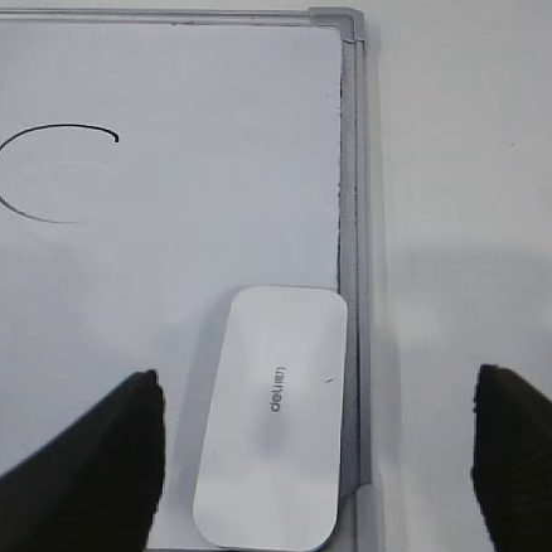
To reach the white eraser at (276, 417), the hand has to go left.
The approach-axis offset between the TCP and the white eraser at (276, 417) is 12.8 cm.
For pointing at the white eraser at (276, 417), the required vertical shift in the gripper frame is down.
